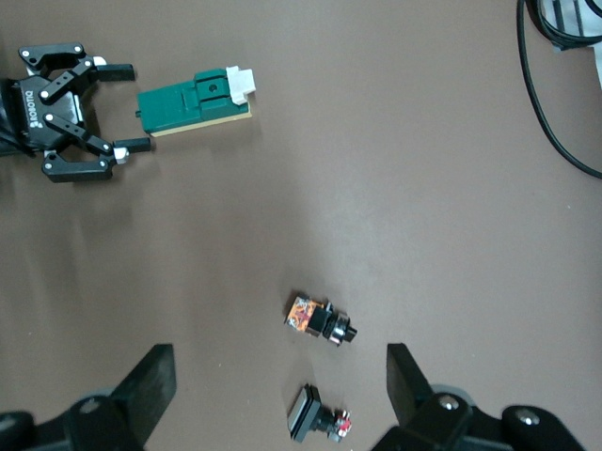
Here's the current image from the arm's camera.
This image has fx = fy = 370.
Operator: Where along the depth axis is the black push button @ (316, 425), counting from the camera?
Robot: Around 39.5 cm.
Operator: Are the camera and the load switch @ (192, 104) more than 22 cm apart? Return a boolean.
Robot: True
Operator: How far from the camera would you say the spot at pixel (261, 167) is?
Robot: Around 42.5 cm.
